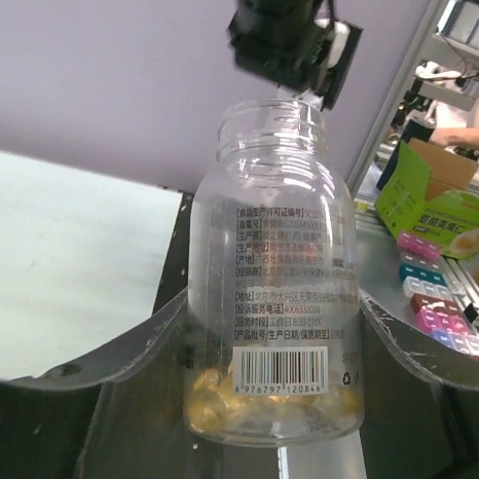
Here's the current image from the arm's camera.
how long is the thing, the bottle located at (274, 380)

Around 9.1 cm.

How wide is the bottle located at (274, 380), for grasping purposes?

Around 4.8 cm.

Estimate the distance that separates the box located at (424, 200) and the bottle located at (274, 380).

Around 78.0 cm.

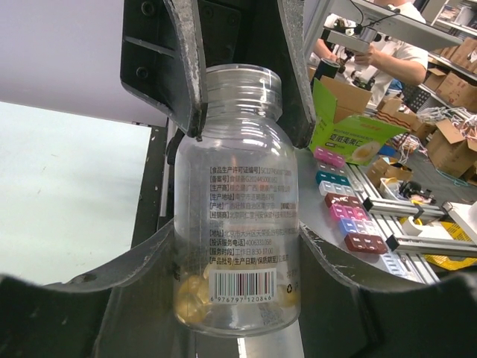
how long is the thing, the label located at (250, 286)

Around 2.3 cm.

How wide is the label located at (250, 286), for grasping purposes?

Around 1.1 cm.

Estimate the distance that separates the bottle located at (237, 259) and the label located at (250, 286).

Around 1.0 cm.

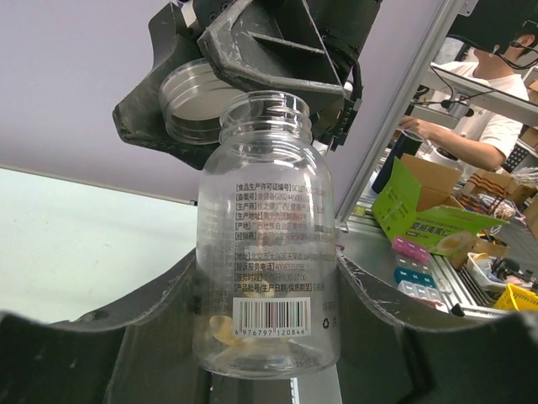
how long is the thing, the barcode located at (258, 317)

Around 2.3 cm.

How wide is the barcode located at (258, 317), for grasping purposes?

Around 1.1 cm.

